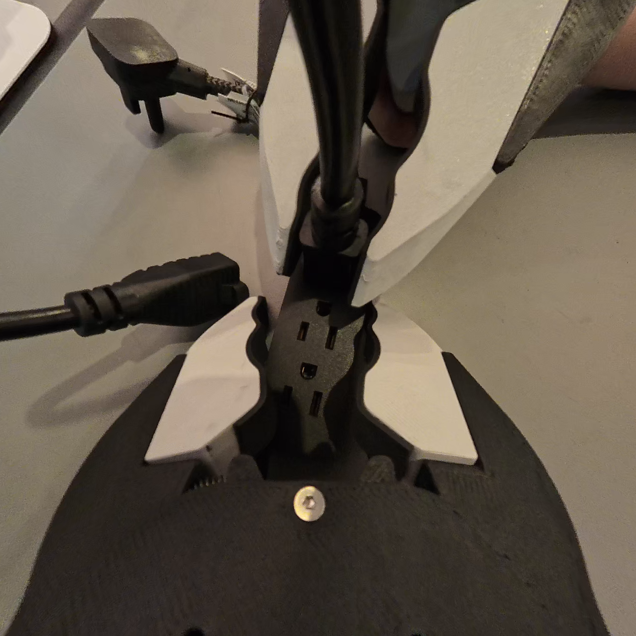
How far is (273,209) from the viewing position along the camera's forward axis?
0.09 m

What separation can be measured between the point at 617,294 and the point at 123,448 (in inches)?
9.09

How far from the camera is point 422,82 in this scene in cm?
7.5

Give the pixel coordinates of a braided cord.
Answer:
(224, 85)

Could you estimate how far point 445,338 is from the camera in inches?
5.62

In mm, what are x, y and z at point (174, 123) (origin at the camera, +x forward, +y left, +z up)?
(176, 94, 128)

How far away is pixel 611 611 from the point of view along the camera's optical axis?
0.377ft

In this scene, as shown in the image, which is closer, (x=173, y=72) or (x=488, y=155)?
(x=488, y=155)

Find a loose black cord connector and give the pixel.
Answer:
(179,292)

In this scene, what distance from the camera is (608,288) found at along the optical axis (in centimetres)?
14.8

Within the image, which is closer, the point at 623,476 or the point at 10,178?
the point at 623,476

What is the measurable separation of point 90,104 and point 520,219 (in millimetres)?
287

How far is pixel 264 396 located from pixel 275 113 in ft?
0.29

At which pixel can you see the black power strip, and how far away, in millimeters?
(309, 351), 118 millimeters

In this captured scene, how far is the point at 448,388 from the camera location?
7.8 cm

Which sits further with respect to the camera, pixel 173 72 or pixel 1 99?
pixel 1 99

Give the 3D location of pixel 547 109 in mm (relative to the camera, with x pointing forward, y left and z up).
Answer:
(68, -59, 54)

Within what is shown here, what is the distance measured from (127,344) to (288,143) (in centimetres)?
13.0

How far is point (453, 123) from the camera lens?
0.07 meters

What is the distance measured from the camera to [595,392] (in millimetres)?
136
